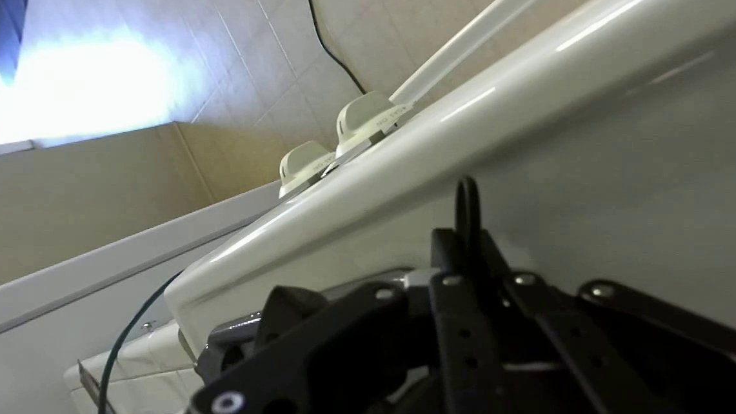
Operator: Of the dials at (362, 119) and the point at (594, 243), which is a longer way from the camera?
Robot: the dials at (362, 119)
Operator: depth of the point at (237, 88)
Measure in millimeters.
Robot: 2023 millimeters
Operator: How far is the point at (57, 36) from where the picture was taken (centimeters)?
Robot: 326.3 centimeters
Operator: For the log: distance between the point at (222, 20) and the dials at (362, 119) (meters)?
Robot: 1.885 meters
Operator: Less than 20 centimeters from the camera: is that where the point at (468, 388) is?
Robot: yes
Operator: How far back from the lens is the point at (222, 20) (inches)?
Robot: 76.1 inches
